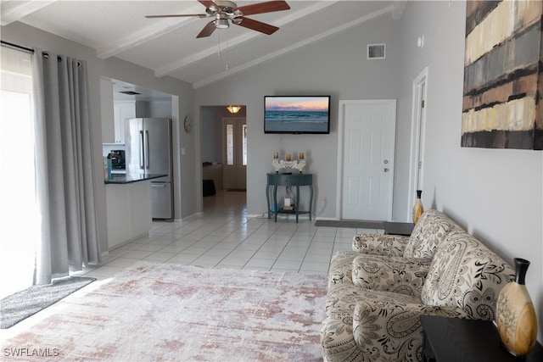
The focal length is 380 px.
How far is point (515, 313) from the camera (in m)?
1.27
